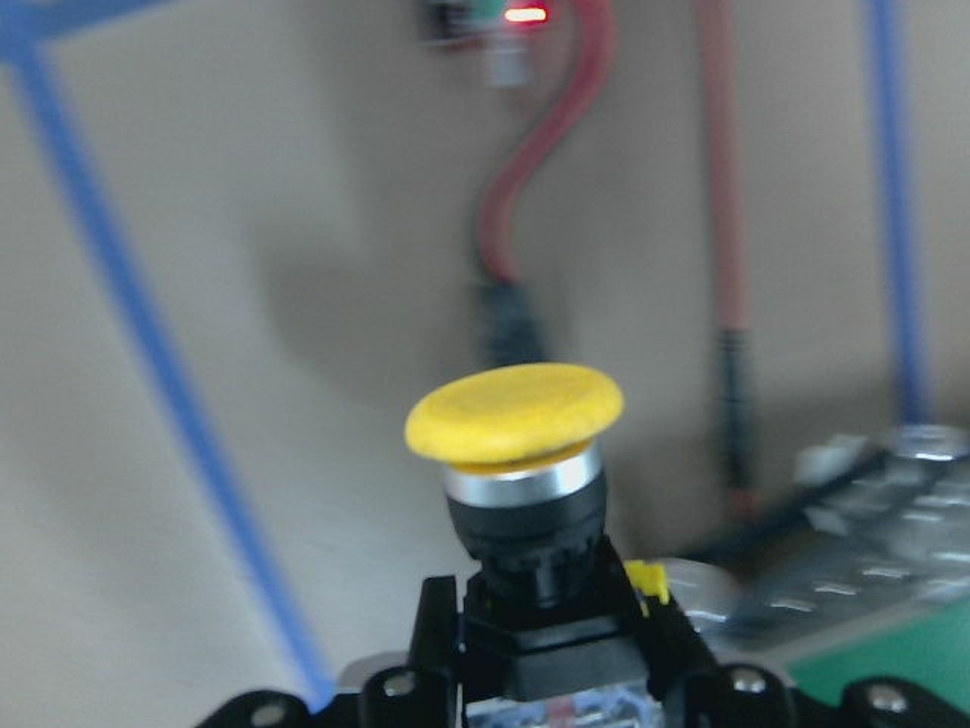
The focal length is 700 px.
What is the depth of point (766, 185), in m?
0.240
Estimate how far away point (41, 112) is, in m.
0.196
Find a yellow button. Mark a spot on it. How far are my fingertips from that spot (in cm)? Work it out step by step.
Where the fingertips would meet: pixel (543, 619), depth: about 16.0 cm
Yellow button: pixel (526, 410), depth: about 12.4 cm
Ahead = object depth - fingertip depth = 12.4 - 16.0 = -3.6 cm
Right of the fingertips: about -0.6 cm
Down from the fingertips: about -5.0 cm
Distance = sqrt(ahead^2 + right^2 + down^2) = sqrt((-3.6)^2 + (-0.6)^2 + (-5.0)^2) = 6.2 cm
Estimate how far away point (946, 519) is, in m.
0.220
